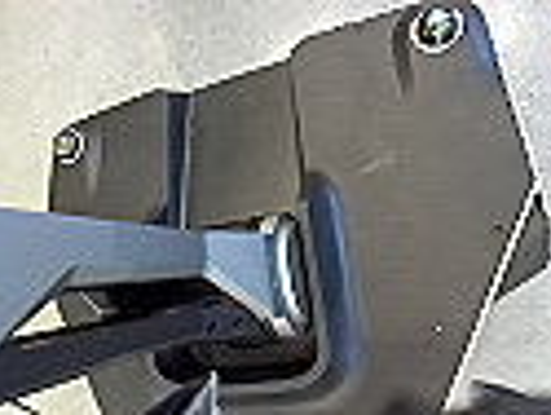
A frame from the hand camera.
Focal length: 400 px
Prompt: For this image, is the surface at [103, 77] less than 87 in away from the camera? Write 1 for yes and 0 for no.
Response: 1

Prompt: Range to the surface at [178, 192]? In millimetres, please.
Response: 555 mm, roughly.

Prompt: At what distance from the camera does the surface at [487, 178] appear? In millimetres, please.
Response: Approximately 384 mm.

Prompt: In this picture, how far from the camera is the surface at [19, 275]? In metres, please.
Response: Its depth is about 0.16 m.

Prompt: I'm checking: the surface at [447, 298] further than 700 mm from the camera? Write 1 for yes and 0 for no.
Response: 0

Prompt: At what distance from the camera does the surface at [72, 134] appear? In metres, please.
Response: I'd estimate 0.62 m.

